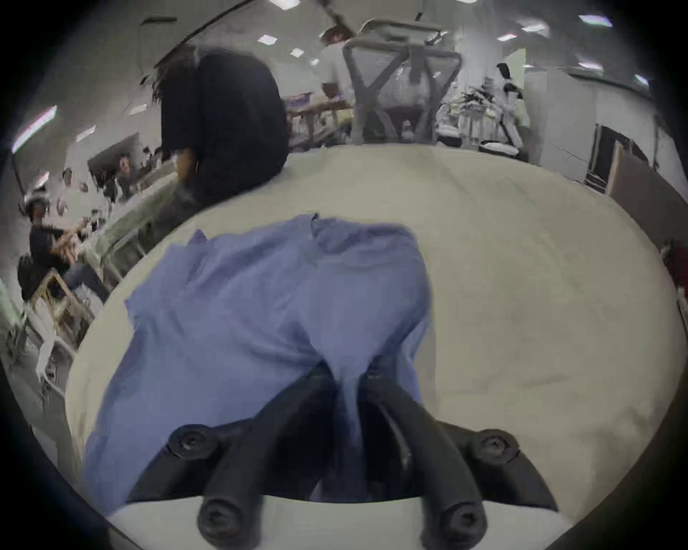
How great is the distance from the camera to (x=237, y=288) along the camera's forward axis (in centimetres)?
18.3

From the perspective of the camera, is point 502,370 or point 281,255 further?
point 281,255

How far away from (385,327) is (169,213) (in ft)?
2.33

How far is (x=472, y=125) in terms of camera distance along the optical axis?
7.793ft

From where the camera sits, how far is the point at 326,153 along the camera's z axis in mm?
695

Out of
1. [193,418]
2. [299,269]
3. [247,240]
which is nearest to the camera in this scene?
[193,418]

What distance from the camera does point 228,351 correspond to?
0.467ft

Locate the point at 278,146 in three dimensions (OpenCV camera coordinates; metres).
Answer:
(-0.211, -0.412, 0.547)

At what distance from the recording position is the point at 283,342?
0.473 feet

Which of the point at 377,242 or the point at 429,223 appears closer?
the point at 377,242

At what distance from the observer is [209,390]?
0.398 feet

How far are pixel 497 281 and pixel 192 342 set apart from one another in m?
0.30

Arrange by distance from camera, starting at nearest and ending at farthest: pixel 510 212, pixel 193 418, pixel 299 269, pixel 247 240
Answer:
pixel 193 418, pixel 299 269, pixel 247 240, pixel 510 212

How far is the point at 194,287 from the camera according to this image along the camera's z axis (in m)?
0.20

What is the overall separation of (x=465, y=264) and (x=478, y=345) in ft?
0.32

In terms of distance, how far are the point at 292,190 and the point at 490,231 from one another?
40.4 cm

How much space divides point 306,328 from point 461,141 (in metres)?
3.79

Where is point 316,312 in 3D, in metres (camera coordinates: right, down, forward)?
(-0.022, 0.029, 0.154)

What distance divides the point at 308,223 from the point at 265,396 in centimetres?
19.5

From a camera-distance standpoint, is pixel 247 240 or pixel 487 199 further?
pixel 487 199

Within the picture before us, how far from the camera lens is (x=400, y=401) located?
7.0 cm

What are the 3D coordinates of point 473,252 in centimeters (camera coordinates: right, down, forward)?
(15.1, -2.6, 20.8)

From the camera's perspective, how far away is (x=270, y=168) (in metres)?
0.56
